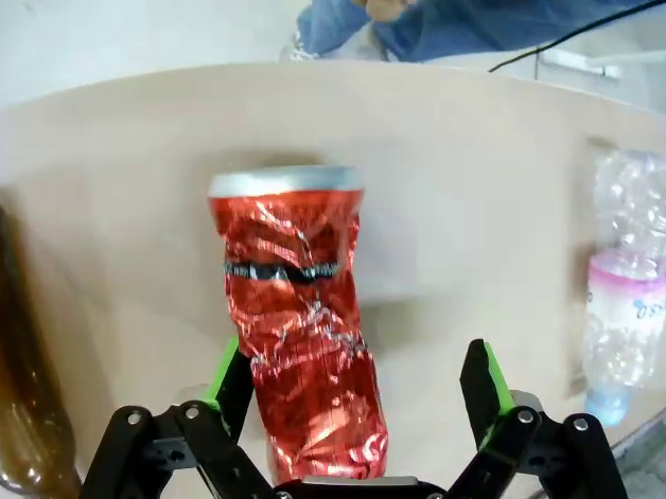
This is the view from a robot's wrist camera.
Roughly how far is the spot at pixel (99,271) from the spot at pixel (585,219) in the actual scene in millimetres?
247
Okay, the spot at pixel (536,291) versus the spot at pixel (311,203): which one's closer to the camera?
spot at pixel (311,203)
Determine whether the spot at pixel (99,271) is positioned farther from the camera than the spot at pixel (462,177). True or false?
False.
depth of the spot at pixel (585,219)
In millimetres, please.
186
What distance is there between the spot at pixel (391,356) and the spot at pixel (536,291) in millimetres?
87
